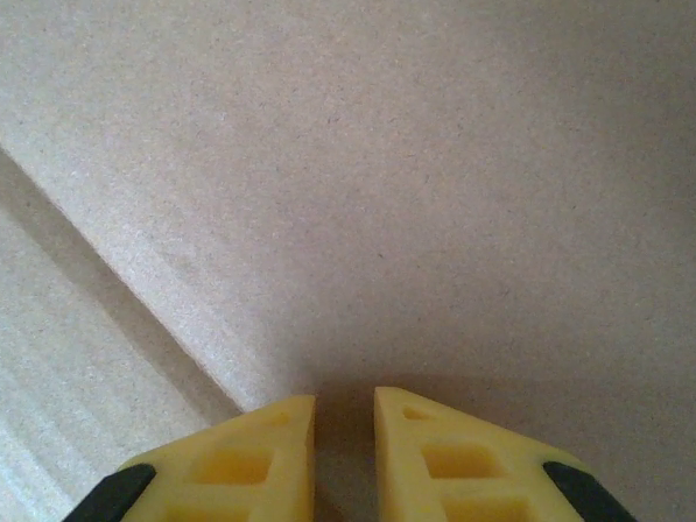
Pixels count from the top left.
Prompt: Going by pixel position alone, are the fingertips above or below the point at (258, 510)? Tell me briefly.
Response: In the shot, the fingertips are above the point at (258, 510).

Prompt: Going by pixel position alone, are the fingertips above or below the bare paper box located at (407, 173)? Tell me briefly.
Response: In the image, the fingertips are below the bare paper box located at (407, 173).

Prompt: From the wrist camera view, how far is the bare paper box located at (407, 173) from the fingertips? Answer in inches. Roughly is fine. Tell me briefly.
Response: About 2 in from the bare paper box located at (407, 173).

